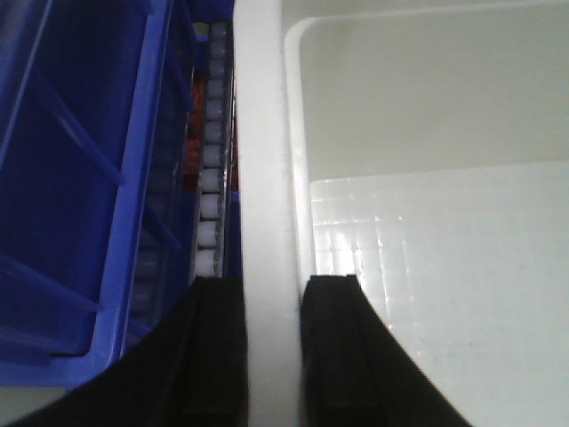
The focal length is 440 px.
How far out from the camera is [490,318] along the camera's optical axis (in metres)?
0.298

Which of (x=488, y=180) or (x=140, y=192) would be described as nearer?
(x=488, y=180)

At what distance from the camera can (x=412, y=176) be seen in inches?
12.97

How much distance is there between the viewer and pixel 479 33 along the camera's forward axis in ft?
0.671

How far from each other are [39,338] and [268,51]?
23.1cm

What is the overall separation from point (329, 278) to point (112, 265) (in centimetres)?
28.4

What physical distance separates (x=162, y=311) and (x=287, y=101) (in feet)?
1.178

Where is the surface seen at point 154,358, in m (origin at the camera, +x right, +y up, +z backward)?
(-0.021, -0.029, -0.079)

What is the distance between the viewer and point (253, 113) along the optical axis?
12.5cm

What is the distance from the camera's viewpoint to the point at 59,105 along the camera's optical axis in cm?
26.6

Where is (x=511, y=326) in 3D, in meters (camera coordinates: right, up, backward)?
(0.162, -0.088, -0.298)

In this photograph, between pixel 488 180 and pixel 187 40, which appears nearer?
pixel 488 180

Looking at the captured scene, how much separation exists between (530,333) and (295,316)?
10.46 inches

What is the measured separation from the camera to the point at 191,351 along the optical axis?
8.6 centimetres

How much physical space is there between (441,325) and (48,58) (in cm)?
29.9

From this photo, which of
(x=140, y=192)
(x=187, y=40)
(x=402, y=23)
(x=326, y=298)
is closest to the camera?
(x=326, y=298)

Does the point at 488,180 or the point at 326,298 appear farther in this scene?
the point at 488,180

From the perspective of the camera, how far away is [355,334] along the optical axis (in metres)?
0.089

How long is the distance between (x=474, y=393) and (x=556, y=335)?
0.070 metres

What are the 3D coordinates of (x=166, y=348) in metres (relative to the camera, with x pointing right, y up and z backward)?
(-0.019, -0.028, -0.082)

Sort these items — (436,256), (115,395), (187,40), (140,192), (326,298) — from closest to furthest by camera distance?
(115,395) < (326,298) < (436,256) < (140,192) < (187,40)

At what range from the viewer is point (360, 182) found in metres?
0.332

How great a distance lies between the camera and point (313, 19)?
0.189m
